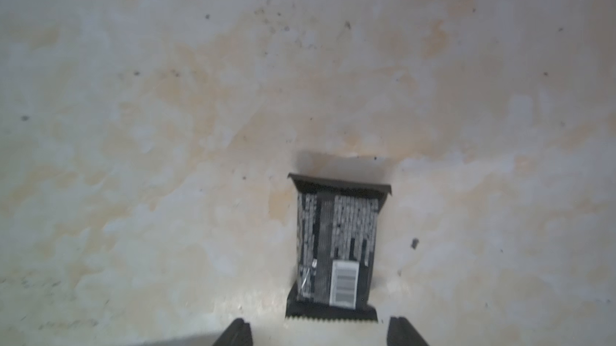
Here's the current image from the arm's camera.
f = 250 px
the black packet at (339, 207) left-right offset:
Right by 0.8 cm
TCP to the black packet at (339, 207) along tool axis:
4.6 cm
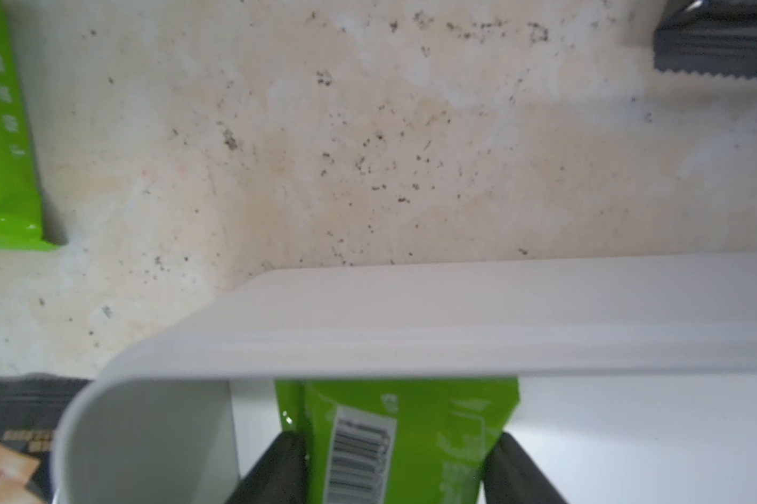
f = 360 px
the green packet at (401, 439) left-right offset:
Right by 0.5 cm
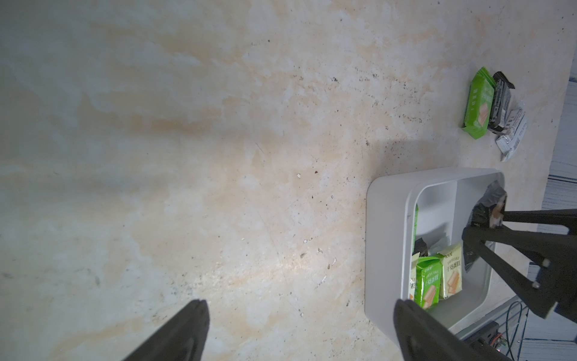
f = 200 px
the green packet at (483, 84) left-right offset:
Right by 26.9 cm
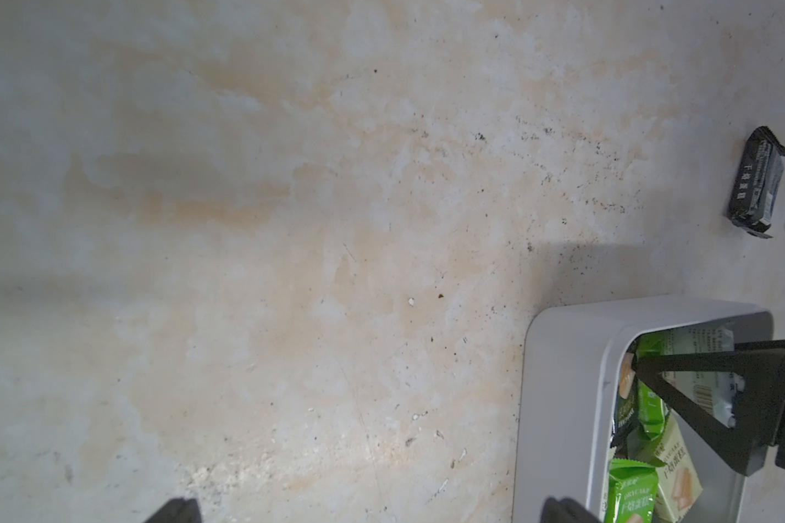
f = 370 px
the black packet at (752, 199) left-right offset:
Right by 33.4 cm
